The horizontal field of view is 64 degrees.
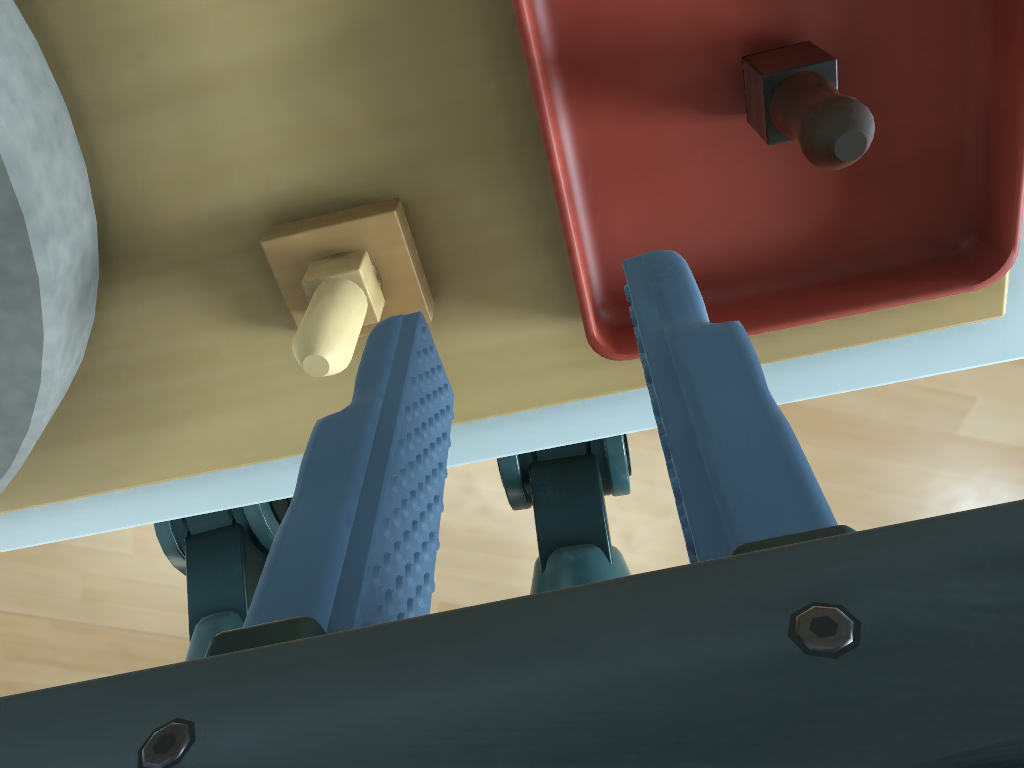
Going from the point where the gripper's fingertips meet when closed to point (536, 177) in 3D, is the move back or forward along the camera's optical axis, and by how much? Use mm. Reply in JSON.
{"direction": "forward", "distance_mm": 66}

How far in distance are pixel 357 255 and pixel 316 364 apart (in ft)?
0.137

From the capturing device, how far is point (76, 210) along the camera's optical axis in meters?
0.200

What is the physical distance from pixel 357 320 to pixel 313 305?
11 mm

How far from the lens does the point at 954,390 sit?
117.3 cm

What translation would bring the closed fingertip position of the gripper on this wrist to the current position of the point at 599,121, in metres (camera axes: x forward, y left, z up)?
(0.055, -0.018, 0.056)

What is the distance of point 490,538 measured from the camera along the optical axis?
4.359 ft

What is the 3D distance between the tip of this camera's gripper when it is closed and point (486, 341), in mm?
94

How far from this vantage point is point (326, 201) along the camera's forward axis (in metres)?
0.222

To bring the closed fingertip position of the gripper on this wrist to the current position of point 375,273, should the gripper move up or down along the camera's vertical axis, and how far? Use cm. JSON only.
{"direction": "up", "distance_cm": 2.0}

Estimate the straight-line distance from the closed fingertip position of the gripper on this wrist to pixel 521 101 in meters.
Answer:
0.083

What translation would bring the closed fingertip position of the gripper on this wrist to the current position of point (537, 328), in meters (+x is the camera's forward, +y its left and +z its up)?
(0.091, -0.003, 0.007)

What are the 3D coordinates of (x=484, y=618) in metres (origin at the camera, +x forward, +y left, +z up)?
(0.066, 0.002, -0.019)

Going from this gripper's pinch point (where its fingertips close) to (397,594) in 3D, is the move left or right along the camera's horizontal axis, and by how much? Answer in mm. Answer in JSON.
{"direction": "left", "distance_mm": 18}

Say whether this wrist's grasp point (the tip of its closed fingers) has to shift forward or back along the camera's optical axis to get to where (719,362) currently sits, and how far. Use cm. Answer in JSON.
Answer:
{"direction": "back", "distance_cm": 4.4}

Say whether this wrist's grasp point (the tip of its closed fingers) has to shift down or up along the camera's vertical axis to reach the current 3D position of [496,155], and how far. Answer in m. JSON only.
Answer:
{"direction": "up", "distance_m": 0.050}

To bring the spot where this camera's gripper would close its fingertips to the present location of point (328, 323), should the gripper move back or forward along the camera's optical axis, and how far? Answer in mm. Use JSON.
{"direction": "forward", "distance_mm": 39}

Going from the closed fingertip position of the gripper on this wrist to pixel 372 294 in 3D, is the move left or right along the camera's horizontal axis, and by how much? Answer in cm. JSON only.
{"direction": "left", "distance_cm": 4.1}

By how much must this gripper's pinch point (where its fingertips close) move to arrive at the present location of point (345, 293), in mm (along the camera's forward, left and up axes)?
(53, 45, 13)

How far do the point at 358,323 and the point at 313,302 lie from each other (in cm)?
1.2
